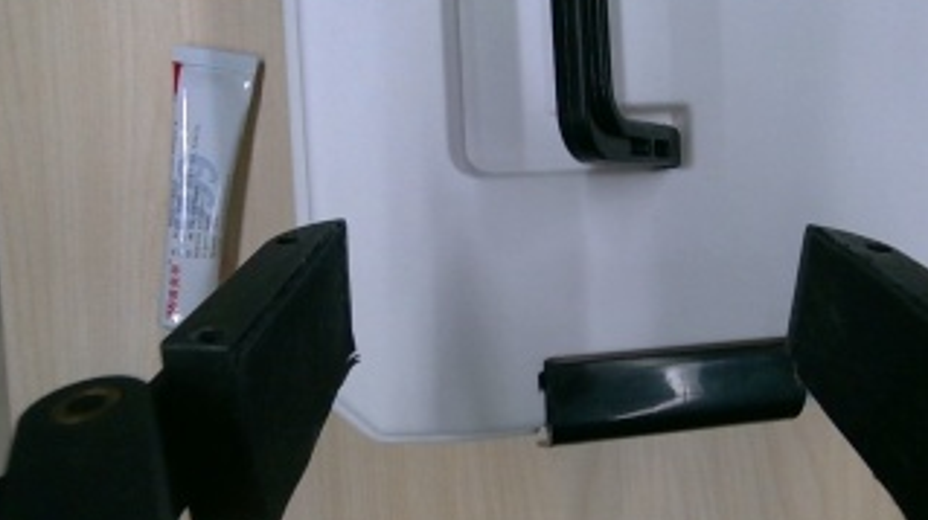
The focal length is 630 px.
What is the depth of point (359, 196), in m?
0.15
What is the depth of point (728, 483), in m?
0.32
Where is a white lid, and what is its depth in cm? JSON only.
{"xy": [792, 82], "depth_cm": 16.0}
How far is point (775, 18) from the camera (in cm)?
16.0
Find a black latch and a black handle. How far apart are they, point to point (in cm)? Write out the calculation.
Black latch: pixel (673, 393), depth ≈ 15.6 cm
Black handle: pixel (589, 24), depth ≈ 14.0 cm
Gap across the image ≈ 9.0 cm
Depth gap = 15.6 - 14.0 = 1.6 cm
Straight-line distance = √(gap across the image² + depth gap²) = √(9.0² + 1.6²) = 9.1 cm
